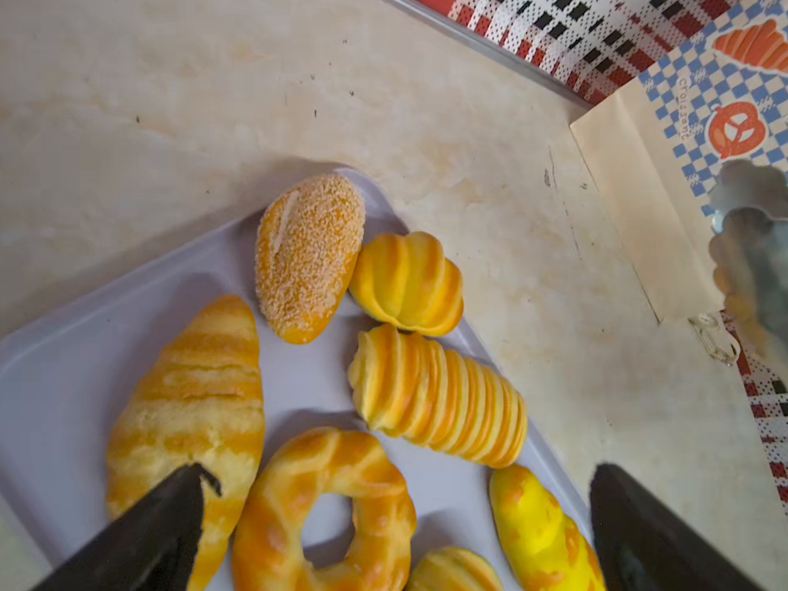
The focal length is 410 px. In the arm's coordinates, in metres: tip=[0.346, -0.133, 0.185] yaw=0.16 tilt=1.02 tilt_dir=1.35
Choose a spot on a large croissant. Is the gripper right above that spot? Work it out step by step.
Large croissant: at (193, 416)
Going straight down, the gripper lands at: (247, 481)
Gap right in the picture ≈ -0.030 m
Gap up in the picture ≈ 0.025 m
Picture right, in the arm's axes = (cos(yaw), sin(yaw)) = (cos(0.16), sin(0.16)) = (0.987, 0.159)
Picture up, in the arm's axes = (-sin(yaw), cos(yaw)) = (-0.159, 0.987)
Move = gap right · picture right + gap up · picture up = -0.030 · (0.987, 0.159) + 0.025 · (-0.159, 0.987) = (-0.034, 0.020) m
Goal = tip + move = (0.346, -0.133) + (-0.034, 0.020) = (0.312, -0.113) m
Distance to move = √((-0.034)² + 0.020²) = 0.039 m
Lined up (within 0.02 m)? 0.039 ≥ 0.02, so no
